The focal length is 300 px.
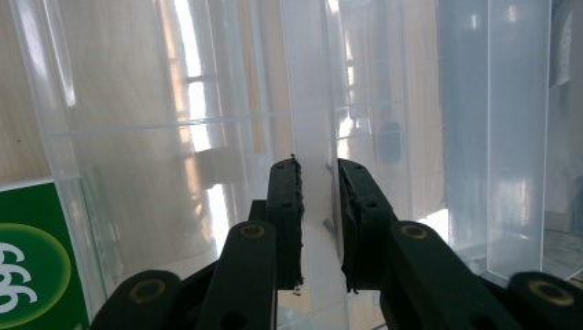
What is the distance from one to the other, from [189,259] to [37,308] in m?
0.102

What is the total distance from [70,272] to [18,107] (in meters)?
0.129

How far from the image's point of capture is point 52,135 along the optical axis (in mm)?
210

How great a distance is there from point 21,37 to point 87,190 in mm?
110

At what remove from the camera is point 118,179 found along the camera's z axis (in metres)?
0.224

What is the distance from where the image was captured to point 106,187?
22.1 cm

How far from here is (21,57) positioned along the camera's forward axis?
0.202 meters

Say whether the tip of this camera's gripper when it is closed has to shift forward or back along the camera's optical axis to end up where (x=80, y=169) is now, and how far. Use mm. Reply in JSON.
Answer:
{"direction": "forward", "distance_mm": 104}

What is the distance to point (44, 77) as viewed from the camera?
206 mm

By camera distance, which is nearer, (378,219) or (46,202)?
(378,219)

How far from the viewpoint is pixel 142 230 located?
0.229 m

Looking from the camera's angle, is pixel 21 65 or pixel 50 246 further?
pixel 21 65

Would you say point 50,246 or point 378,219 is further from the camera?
point 50,246

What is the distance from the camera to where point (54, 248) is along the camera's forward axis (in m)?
0.151

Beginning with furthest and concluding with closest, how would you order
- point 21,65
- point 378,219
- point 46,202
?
point 21,65
point 46,202
point 378,219

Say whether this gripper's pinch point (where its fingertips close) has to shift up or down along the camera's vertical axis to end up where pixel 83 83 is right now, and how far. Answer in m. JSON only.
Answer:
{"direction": "up", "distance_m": 0.065}

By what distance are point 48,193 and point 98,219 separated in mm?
77

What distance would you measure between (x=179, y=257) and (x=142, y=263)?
2.7 centimetres

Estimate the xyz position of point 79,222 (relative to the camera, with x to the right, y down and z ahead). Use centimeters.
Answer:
(-15.1, 4.1, 21.2)

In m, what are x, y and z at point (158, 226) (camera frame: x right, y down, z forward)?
(-0.104, 0.048, 0.233)

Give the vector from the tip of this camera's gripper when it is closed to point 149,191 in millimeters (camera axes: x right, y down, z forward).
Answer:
(-119, 14, 118)

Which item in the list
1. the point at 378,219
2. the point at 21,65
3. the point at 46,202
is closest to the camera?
the point at 378,219

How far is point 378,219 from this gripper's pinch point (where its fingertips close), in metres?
0.039

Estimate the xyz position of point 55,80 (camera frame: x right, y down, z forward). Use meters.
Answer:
(-0.165, -0.059, 0.208)

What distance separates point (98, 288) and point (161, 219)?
6.2cm

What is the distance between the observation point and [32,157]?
208 mm

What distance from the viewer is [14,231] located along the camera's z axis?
14.4 cm
